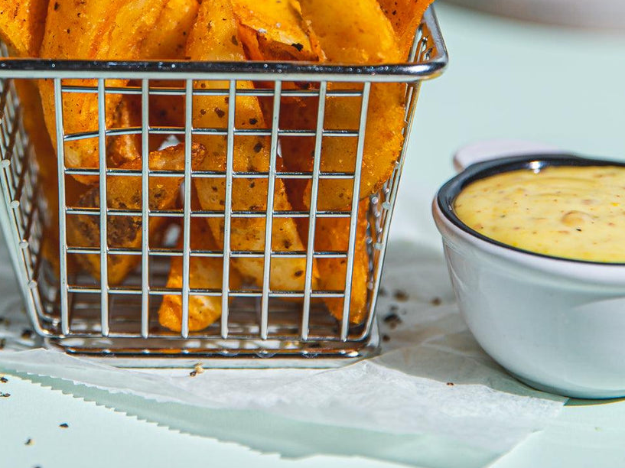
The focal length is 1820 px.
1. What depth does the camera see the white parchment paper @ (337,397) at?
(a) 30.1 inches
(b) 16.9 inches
b
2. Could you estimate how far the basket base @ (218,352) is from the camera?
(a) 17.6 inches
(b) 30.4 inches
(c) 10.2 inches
a
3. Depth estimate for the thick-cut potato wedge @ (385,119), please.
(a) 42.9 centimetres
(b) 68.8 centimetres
a
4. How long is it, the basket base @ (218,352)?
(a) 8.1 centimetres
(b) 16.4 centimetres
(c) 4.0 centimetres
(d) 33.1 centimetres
a
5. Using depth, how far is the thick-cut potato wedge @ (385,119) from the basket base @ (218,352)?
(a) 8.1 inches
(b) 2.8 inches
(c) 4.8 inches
b
